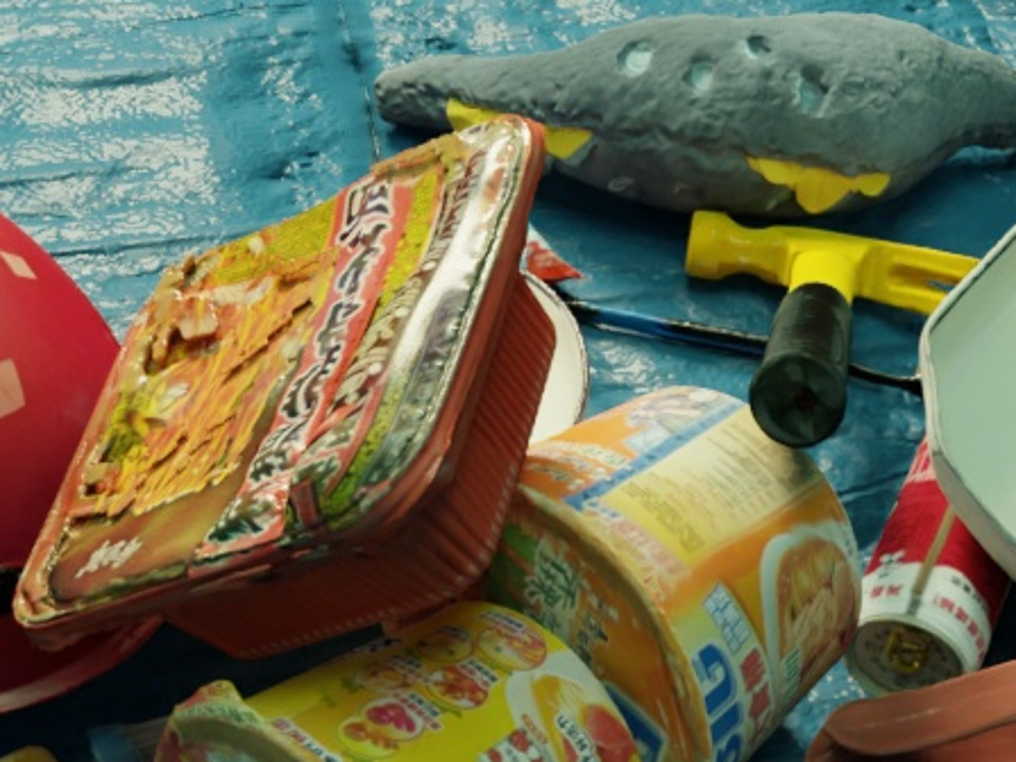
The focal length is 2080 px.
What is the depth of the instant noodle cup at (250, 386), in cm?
65.3
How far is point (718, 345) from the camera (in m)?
0.897
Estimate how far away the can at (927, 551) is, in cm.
80.6
